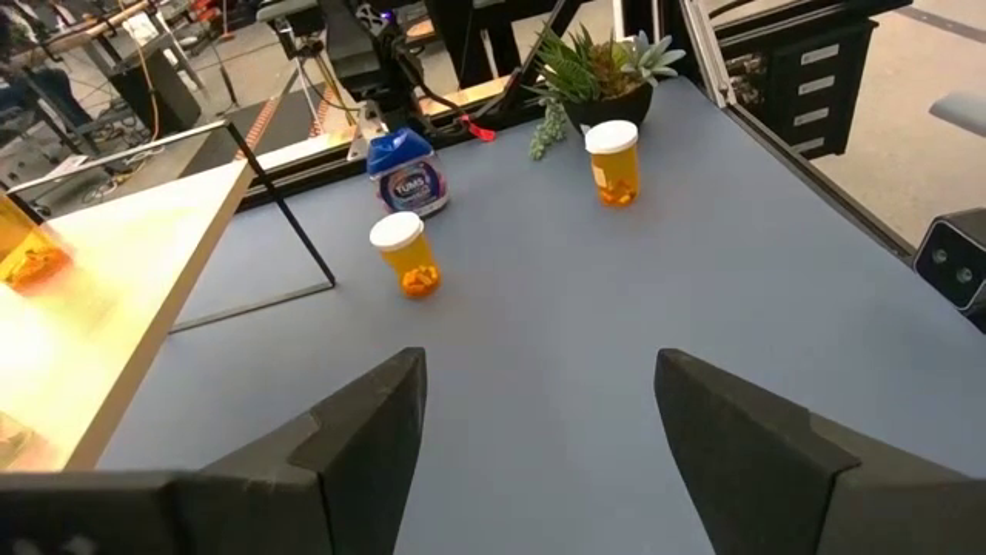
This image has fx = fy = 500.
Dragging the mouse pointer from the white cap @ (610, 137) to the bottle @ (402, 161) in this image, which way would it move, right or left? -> Left.
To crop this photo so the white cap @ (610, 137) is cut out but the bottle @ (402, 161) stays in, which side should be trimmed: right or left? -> Right.
